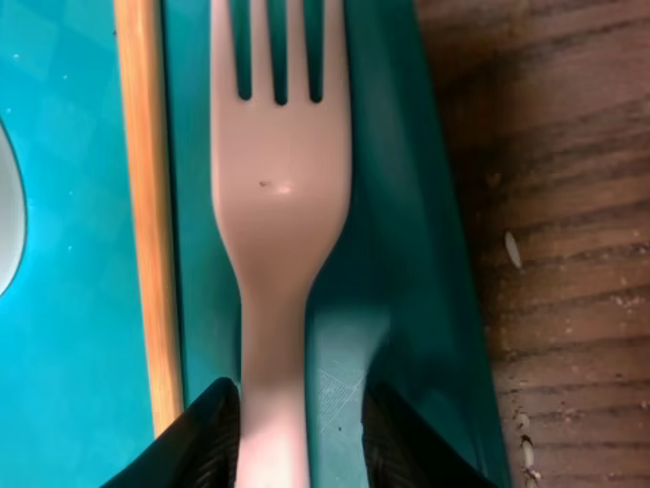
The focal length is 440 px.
camera depth of the fork at pixel (276, 178) (meters) ... 0.079
camera depth of the chopstick at pixel (148, 204) (meters) ... 0.090
camera depth of the surface at (84, 138) (meters) ... 0.090
camera depth of the tray at pixel (392, 231) (meters) ... 0.084
